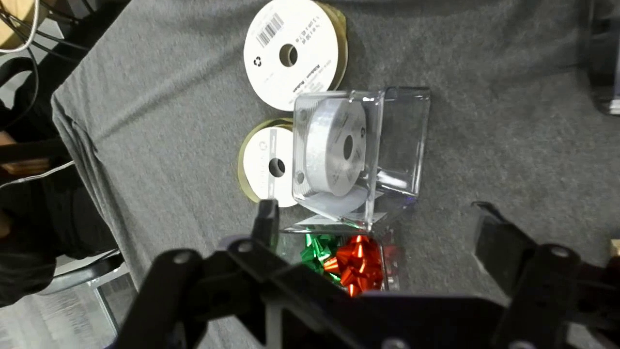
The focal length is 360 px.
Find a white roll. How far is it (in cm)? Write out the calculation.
Position in the image: (336, 129)
Edge pixels: (332, 193), (339, 98)
Span in the image = √((339 − 332)² + (193 − 98)²) = 95 px
True span ≈ 7.1 cm
Distance from the camera = focal length × true span / span in the image = 360 × 7.1 / 95 = 26.9 cm
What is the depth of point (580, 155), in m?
0.259
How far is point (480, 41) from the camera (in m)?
0.271
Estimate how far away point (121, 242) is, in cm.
54.3
